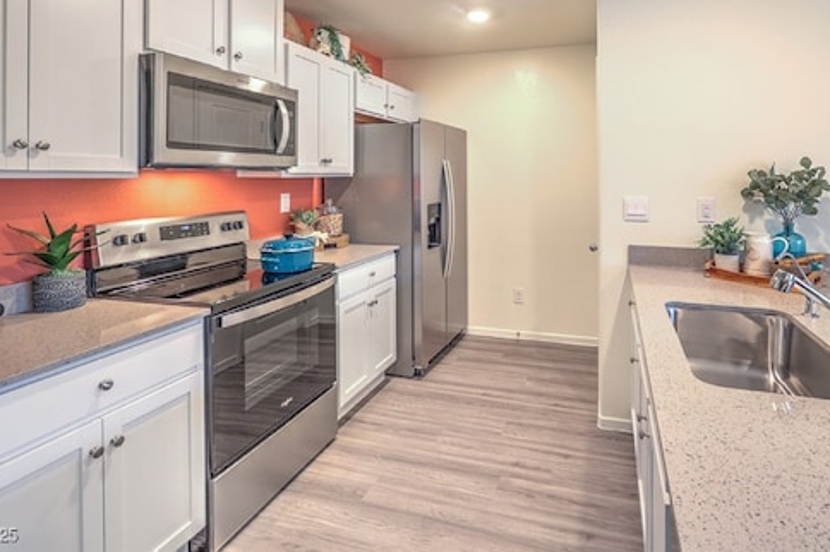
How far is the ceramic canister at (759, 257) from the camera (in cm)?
223.8
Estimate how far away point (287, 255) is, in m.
2.272
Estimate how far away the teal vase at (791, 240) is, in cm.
229.5
